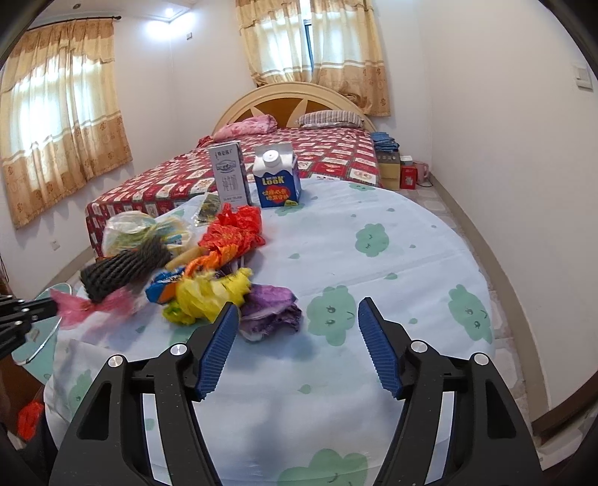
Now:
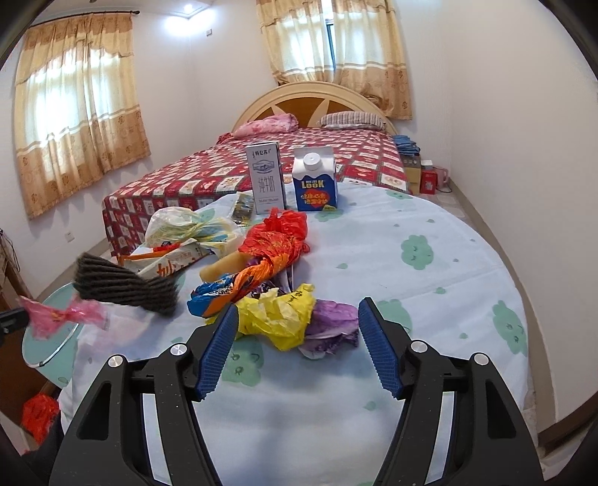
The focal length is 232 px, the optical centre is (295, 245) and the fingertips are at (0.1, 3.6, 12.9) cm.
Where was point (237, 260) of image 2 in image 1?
[196, 254]
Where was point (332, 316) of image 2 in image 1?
[267, 298]
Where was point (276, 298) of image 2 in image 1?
[211, 279]
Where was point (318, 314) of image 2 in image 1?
[255, 296]
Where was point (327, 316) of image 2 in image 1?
[263, 298]
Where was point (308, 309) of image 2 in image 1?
[241, 290]
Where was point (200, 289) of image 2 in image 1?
[157, 278]
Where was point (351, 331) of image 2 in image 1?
[281, 311]
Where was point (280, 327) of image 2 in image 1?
[212, 305]
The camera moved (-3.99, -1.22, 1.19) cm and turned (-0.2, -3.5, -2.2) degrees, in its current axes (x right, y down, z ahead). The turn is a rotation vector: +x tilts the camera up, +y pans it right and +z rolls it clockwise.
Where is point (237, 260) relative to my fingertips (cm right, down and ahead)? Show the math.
Same point in image 1: (196, 254)
Lens distortion: too large to triangulate
Estimated depth ≈ 25.2 cm
Right of the camera ≈ -6.5 cm
Down from the camera ≈ 1.7 cm
Offset = (right, down, depth) - fingertips = (-6.5, 1.7, 25.2) - (0.1, 3.6, 12.9) = (-6.6, -1.9, 12.3) cm
Would closing now pinch that exact spot? no
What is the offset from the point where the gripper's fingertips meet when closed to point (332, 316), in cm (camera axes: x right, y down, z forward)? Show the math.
Same point in image 1: (267, 298)
Lens distortion: small
Without the rotation = (267, 298) rotated by (0.2, 3.5, 2.2) degrees = (279, 296)
Shift in x = 279 - 332 = -53 px
Pixels from centre = 279 - 295 = -16 px
Depth = (focal length × move right - pixels from centre × move ahead) / shift = (232 × (-3.99) - (-16) × 1.19) / (-53) = (-925.68 - (-19.04)) / (-53) = -906.64 / (-53) = 17.1 cm
Right of the camera ≈ 2.8 cm
Down from the camera ≈ 5.5 cm
Offset = (right, down, depth) - fingertips = (2.8, 5.5, 17.1) - (0.1, 3.6, 12.9) = (2.7, 1.9, 4.2) cm
Would closing now pinch that exact spot? no
